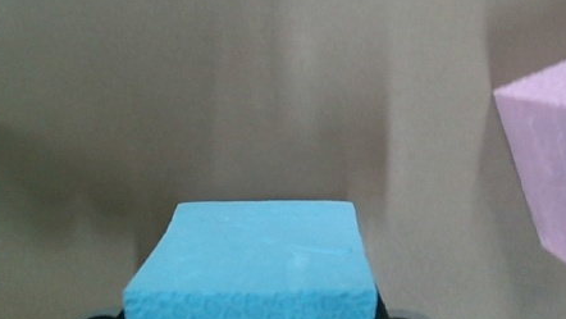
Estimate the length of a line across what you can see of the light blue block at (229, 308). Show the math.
Physical size ≈ 5.7 cm
Endpoints: (126, 308), (374, 308)
Apparent size = 374 - 126 = 248 px
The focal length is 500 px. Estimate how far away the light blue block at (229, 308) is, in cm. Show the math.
Distance from the camera = focal length * physical size / apparent size = 500 * 5.7 / 248 = 11.5 cm
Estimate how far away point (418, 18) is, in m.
0.168
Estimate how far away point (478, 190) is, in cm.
17.8
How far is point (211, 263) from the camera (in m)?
0.123
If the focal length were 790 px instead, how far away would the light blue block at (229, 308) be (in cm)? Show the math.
Distance from the camera = focal length * physical size / apparent size = 790 * 5.7 / 248 = 18.2 cm
